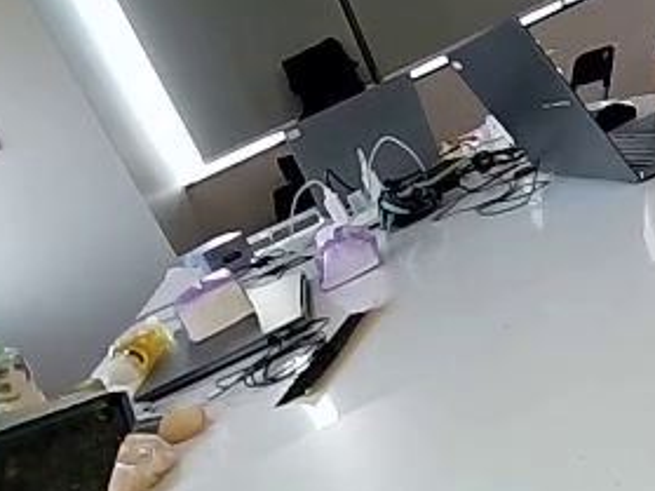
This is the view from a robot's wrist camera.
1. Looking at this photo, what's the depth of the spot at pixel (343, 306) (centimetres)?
89.5 cm from the camera.
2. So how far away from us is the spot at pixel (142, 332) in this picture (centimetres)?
Estimated at 100.8 cm.
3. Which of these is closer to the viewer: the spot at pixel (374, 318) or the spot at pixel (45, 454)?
That would be the spot at pixel (45, 454).
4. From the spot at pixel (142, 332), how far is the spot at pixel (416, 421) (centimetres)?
Around 59.5 cm, point to point.
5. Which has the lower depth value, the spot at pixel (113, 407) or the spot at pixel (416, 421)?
That's the spot at pixel (113, 407).
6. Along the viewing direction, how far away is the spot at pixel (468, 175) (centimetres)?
Roughly 134.1 cm from the viewpoint.
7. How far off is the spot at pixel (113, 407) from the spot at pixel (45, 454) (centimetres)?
1.6 cm or so.
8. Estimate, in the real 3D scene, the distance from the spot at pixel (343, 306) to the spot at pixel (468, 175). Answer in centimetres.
Around 54.8 cm.
